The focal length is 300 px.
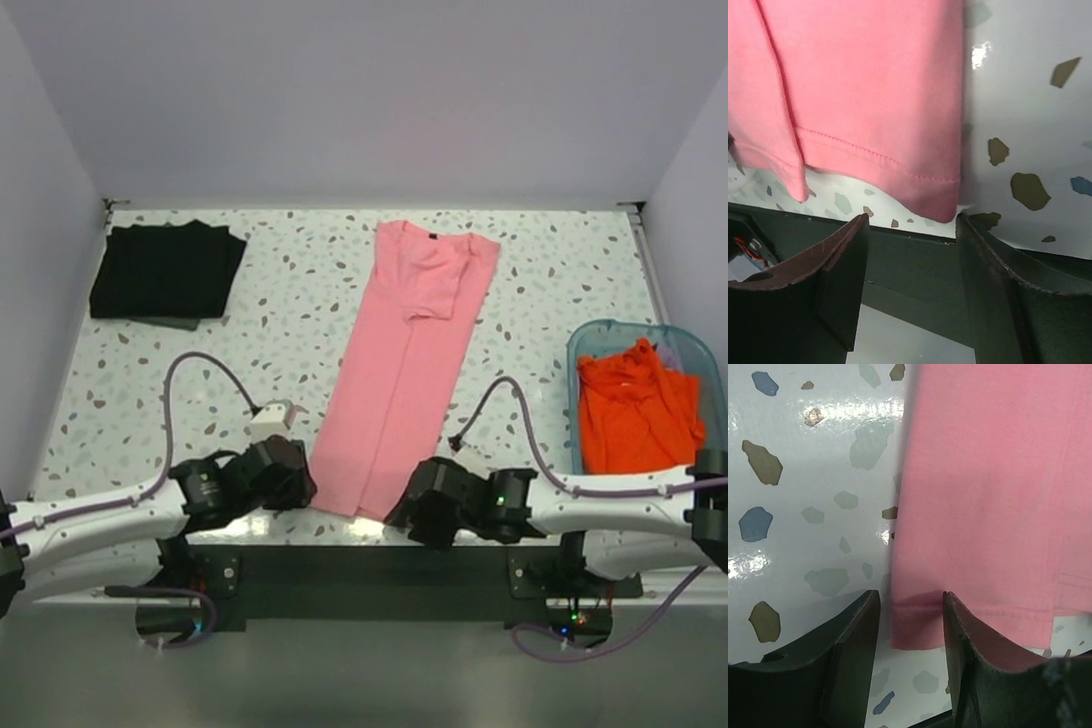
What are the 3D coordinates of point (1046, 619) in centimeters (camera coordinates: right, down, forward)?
(8.1, 4.3, 17.0)

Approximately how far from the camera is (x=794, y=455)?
0.128 m

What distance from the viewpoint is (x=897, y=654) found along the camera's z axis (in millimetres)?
164

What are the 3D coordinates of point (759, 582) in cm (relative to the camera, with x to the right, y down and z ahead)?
(-6.7, 1.6, 13.4)

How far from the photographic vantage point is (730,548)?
0.419 feet

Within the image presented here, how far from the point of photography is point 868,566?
14.9cm

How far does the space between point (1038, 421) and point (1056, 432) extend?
15mm

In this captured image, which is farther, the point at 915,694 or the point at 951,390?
the point at 915,694

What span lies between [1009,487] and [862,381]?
0.090 metres

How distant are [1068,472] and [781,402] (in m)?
0.157

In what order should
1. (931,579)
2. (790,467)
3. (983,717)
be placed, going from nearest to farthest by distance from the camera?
(983,717) → (790,467) → (931,579)

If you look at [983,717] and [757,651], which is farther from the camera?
[757,651]

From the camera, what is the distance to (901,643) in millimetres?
158

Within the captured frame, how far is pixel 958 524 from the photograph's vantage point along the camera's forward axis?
0.494 feet

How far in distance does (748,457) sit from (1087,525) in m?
0.193

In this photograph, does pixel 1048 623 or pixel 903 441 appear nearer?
pixel 903 441

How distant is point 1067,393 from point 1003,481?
0.067 metres

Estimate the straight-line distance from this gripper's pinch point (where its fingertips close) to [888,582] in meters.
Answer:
0.014

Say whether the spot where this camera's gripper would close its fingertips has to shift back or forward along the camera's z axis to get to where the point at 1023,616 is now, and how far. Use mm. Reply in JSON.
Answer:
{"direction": "forward", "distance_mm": 20}

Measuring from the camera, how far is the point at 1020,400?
156mm

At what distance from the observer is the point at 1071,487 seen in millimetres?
175

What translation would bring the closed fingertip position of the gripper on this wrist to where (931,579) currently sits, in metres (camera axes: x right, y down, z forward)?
(0.011, -0.009, 0.003)

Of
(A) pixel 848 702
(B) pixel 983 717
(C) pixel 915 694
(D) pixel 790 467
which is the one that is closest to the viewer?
(B) pixel 983 717

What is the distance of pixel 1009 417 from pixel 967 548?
0.243ft

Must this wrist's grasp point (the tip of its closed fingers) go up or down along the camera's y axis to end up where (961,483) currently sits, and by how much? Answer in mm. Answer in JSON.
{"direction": "up", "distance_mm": 58}

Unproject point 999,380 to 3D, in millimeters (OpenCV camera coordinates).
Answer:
(47, -86, 150)

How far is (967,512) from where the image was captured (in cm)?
15.1
